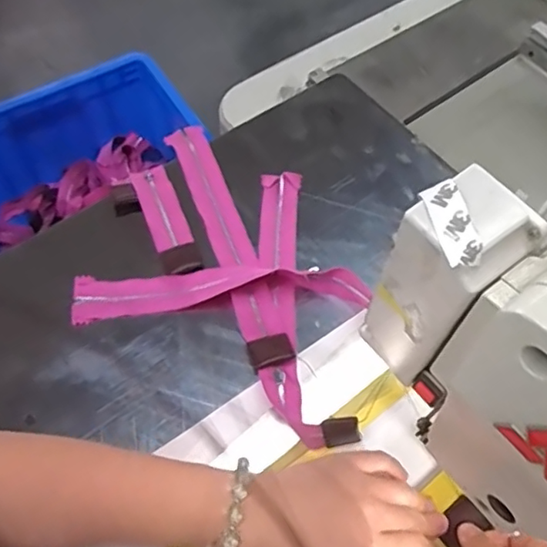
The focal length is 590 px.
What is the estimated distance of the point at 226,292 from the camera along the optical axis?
1.623ft

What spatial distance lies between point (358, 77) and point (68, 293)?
0.390 metres

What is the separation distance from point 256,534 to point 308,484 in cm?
4.3

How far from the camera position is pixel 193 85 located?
189.5 cm

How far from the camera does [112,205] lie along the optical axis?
0.544m

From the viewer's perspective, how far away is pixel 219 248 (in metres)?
0.514

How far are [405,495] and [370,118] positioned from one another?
0.380m

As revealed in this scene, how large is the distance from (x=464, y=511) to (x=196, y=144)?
1.363 feet

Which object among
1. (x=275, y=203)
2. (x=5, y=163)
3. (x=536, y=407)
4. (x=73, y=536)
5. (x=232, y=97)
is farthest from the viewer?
(x=5, y=163)

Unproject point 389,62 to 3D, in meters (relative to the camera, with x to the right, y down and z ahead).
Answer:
(0.134, -0.244, 0.676)

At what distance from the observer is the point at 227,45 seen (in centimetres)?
194.8

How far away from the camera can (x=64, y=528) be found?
368 millimetres

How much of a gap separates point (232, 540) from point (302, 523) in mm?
43

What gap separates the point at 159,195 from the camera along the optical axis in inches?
21.66

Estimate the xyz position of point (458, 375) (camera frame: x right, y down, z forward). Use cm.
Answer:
(8.5, 4.7, 27.1)

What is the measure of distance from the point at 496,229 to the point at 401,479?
215mm

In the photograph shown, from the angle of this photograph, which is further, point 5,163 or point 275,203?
point 5,163

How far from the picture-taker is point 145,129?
3.348 ft

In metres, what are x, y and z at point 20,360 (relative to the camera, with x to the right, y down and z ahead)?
(-0.203, 0.070, 0.471)

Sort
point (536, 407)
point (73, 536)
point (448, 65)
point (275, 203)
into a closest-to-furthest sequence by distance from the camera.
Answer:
point (536, 407) → point (73, 536) → point (275, 203) → point (448, 65)

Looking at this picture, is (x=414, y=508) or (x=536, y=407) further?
(x=414, y=508)

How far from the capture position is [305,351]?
47.8 cm
